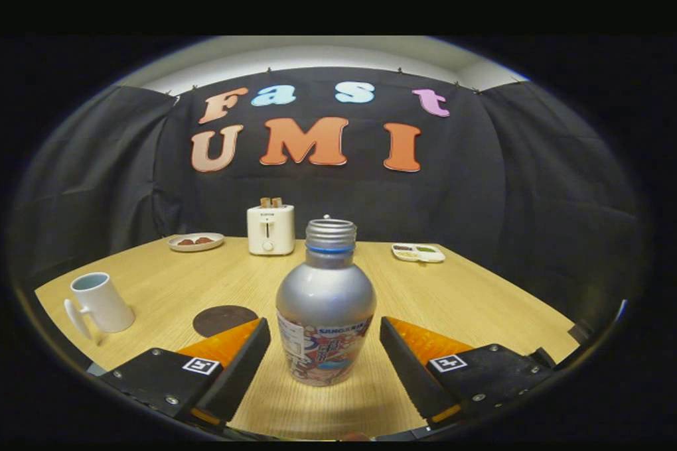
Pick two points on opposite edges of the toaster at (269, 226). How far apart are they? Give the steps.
True span ≈ 14.4 cm
Opposite edges: (247, 227), (294, 226)
Span in the image = √((294 − 247)² + (227 − 226)²) = 47 px
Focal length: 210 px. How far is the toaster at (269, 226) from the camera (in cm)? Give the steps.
Depth = focal length × true span ÷ span in the image = 210 × 14.4 ÷ 47 = 64.3 cm
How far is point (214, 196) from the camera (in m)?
0.922
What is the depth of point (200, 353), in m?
0.085
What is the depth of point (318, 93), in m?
0.745
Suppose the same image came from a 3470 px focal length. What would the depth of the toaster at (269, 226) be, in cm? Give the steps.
Depth = focal length × true span ÷ span in the image = 3470 × 14.4 ÷ 47 = 1063.1 cm
